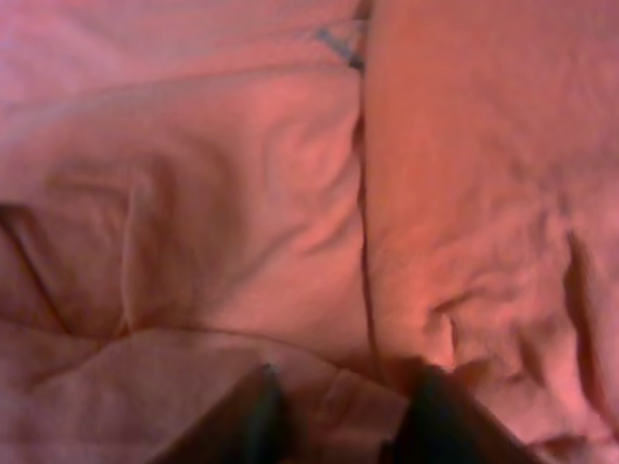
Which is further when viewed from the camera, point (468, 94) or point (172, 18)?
point (172, 18)

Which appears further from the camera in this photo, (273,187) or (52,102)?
(52,102)

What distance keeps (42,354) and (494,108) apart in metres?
0.14

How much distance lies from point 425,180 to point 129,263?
0.281 ft

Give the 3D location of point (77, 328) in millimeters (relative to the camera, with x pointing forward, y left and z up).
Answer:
(118, 62, -26)

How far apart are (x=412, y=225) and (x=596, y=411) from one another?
0.191ft

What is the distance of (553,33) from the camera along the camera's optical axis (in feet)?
0.39

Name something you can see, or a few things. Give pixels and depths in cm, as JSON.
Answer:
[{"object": "loose orange-red T-shirt", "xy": [194, 194], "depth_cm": 12.7}]

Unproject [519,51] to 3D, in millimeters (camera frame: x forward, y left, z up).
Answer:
(118, -62, 53)

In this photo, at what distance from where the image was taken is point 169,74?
146 millimetres

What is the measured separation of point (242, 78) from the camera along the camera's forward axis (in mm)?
140

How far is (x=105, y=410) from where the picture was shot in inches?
4.08

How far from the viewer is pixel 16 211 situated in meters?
0.13

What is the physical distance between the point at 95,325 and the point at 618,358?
0.423 ft

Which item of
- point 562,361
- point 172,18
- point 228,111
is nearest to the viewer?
point 562,361

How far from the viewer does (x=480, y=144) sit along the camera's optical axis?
0.371ft

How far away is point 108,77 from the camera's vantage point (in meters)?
0.15

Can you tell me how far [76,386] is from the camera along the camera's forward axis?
10.6 centimetres
